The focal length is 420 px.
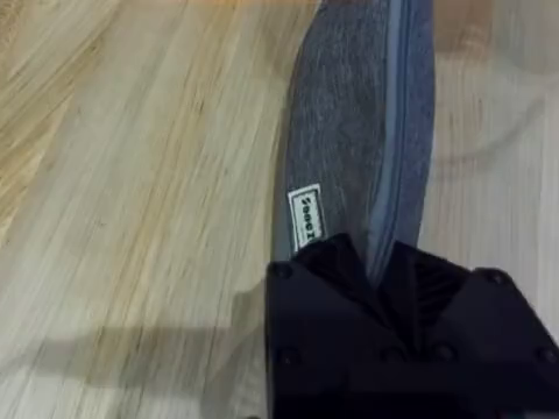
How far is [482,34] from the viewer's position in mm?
338

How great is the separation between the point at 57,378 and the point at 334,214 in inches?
6.68

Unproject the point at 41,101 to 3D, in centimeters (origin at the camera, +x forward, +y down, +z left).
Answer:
(26.9, -7.0, 15.5)

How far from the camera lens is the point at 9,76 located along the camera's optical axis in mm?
272

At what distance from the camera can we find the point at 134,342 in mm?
230

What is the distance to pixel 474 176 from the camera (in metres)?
0.295

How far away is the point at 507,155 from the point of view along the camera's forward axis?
0.998 ft

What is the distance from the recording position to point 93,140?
0.871ft

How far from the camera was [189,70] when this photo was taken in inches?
11.49

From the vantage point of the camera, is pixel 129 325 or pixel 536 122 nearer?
pixel 129 325

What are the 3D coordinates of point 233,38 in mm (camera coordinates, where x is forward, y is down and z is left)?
(305, -123, 33)

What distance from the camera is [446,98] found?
1.029 feet

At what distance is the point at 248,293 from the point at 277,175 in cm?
7.9

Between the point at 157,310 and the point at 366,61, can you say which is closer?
the point at 366,61

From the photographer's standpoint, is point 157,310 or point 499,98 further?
point 499,98

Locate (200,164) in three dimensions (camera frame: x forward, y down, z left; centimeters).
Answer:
(27.0, -2.9, 5.1)

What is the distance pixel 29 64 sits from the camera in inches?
10.90

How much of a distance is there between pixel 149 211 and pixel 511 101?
0.883 ft

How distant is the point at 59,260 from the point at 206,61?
0.164 metres

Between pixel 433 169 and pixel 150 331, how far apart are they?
0.685 ft

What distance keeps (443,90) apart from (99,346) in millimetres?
285

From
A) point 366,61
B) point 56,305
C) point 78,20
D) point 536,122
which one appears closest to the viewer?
point 366,61

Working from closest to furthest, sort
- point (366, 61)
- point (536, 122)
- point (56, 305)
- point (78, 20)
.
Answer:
point (366, 61) → point (56, 305) → point (78, 20) → point (536, 122)
